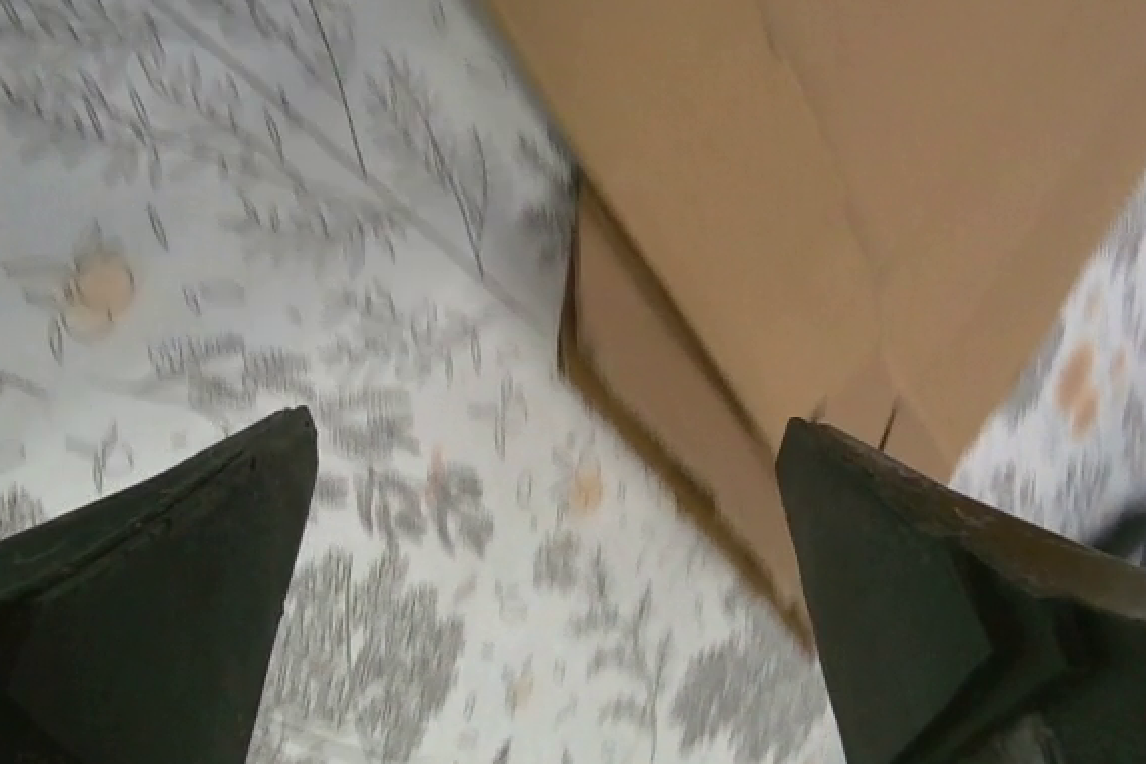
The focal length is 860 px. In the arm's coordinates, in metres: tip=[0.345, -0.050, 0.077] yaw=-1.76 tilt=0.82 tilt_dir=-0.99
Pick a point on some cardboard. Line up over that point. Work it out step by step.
Cardboard: at (870, 45)
Going straight down, the gripper lands at: (373, 336)
Offset right in the picture ~ 0.164 m
Offset up in the picture ~ 0.063 m
Picture right, in the arm's axes = (cos(yaw), sin(yaw)) = (cos(-1.76), sin(-1.76)) = (-0.188, -0.982)
Picture up, in the arm's axes = (-sin(yaw), cos(yaw)) = (0.982, -0.188)
Move = offset right * picture right + offset up * picture up = 0.164 * (-0.188, -0.982) + 0.063 * (0.982, -0.188) = (0.031, -0.173) m
Goal = tip + move = (0.345, -0.050) + (0.031, -0.173) = (0.376, -0.223) m
Length of the move = sqrt(0.031**2 + (-0.173)**2) = 0.176 m
Lined up before the move (within 0.02 m)? 0.176 >= 0.02, so no
